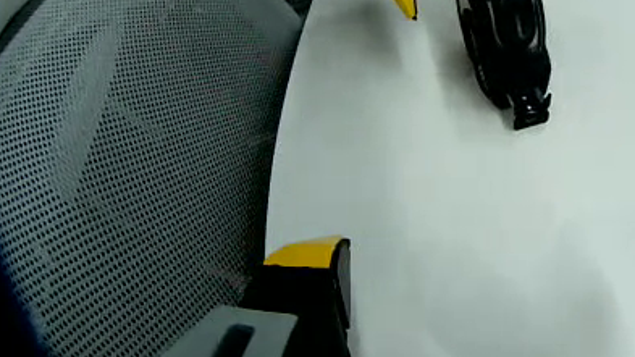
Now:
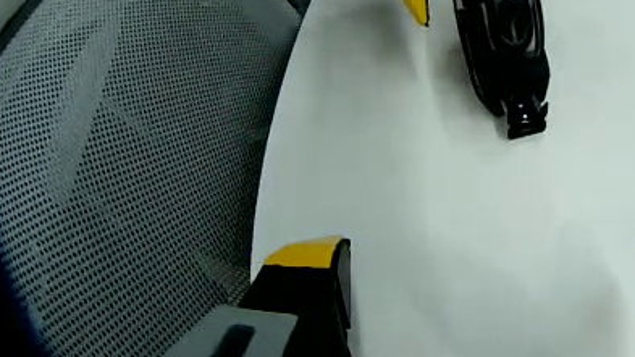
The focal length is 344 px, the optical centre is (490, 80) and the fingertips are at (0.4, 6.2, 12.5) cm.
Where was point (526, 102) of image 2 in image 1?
[530, 94]
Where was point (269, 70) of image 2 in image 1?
[272, 72]
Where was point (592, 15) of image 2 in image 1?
[588, 15]
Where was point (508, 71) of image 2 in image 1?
[512, 66]
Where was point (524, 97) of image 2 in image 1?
[527, 90]
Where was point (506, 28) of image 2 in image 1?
[512, 24]
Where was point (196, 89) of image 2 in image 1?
[200, 90]
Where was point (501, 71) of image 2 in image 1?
[506, 66]
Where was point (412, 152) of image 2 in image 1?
[411, 149]
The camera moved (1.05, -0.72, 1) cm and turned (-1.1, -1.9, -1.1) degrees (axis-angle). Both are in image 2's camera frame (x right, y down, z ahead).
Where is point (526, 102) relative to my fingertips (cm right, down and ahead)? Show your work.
In image 1: (530, 94)
Lens distortion: small
Without the rotation = (530, 94) rotated by (1.1, 1.9, 1.1) degrees = (541, 88)
Disparity in x = 541 - 526 = 15 px
Pixels from centre = 541 - 490 = 51 px
Depth = (focal length · move right - pixels from centre · move ahead) / disparity = (344 · 1.05 - 51 · 1) / 15 = (361.2 - 51) / 15 = 310.2 / 15 = 20.7 cm
Right of the camera = (x - centre x) · depth / focal length = (526 - 490) · 20.7 / 344 = 2.2 cm
Down from the camera = (y - centre y) · depth / focal length = (102 - 80) · 20.7 / 344 = 1.3 cm
From the fingertips = (right, down, depth) - fingertips = (2.2, 1.3, 20.7) - (0.4, 6.2, 12.5) = (1.8, -4.9, 8.2) cm
Between the fingers? no
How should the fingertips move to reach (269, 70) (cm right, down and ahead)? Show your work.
In image 1: (272, 72)
Lens distortion: too large to triangulate
Depth ≈ 27.0 cm
Right of the camera ≈ -20.5 cm
Down from the camera ≈ -0.9 cm
From the fingertips = (right, down, depth) - fingertips = (-20.5, -0.9, 27.0) - (0.4, 6.2, 12.5) = (-20.9, -7.1, 14.5) cm
Between the fingers? no
